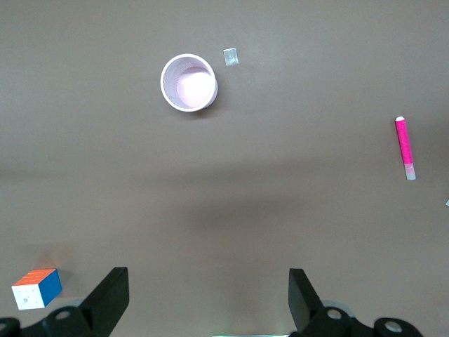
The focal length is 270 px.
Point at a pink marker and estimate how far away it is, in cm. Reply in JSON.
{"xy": [401, 126], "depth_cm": 52.5}
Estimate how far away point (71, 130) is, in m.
0.56
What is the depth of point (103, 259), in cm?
62.6
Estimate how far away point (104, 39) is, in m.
0.52
